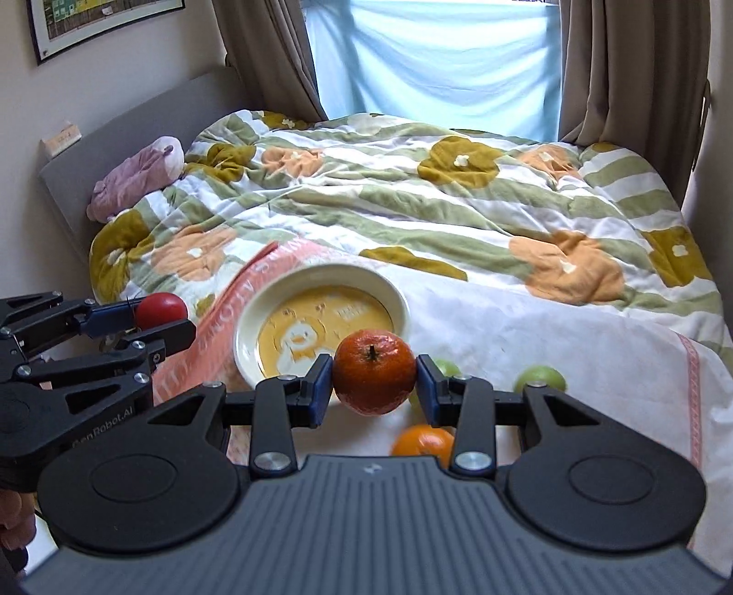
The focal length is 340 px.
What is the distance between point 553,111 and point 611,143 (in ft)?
1.26

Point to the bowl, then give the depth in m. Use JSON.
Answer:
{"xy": [394, 298], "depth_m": 0.388}

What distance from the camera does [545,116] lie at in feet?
3.99

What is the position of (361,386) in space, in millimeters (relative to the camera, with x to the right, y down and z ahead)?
(-3, 38, 121)

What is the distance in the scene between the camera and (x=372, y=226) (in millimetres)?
862

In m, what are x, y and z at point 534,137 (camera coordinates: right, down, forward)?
(0.731, -0.642, 1.295)

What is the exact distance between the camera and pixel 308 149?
3.842 ft

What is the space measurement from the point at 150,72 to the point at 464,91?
1388 millimetres

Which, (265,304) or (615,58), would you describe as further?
(615,58)

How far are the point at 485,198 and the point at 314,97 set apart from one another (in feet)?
3.54

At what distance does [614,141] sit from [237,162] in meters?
1.34

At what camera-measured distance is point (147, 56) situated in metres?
0.98

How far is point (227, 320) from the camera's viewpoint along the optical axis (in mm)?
428

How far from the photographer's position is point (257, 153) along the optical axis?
111.3cm

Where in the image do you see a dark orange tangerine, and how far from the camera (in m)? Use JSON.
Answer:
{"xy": [374, 372], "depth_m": 0.121}

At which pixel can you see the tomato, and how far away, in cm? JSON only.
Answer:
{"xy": [161, 310], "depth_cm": 17.0}

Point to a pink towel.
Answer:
[257,293]

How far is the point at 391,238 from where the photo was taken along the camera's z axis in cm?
81.9

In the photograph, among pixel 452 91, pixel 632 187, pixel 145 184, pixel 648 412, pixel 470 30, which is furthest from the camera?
pixel 452 91

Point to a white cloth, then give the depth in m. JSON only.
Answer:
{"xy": [596, 366], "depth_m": 0.314}

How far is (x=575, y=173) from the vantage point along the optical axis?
3.114ft

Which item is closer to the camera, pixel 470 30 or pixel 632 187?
pixel 632 187
